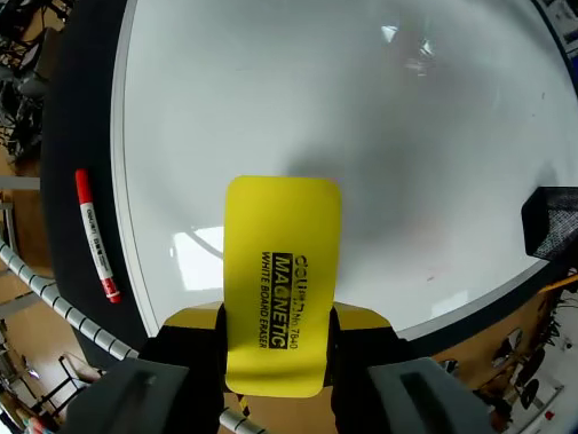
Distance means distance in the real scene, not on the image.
The vector from point 414,73 to point 306,124 has a length of 5 inches.
Of point 231,213 and point 414,73, the camera is farther from point 414,73.
Point 189,223 and point 264,113 sit about 4 inches from each other.
Point 189,223 is at a depth of 7 inches.
In camera coordinates, point 396,220 has a depth of 7 inches.
In camera coordinates, point 306,124 has a depth of 7 inches.
